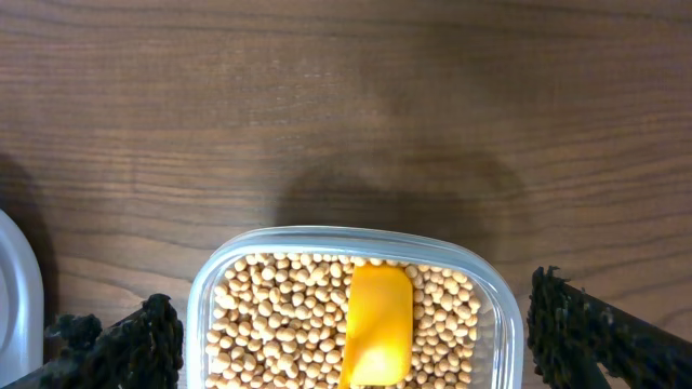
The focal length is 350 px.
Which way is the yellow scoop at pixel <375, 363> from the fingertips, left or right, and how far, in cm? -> I'd say 1.5 centimeters right.
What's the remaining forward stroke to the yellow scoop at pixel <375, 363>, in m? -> 0.042 meters.
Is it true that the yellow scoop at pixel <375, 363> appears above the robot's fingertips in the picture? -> No.
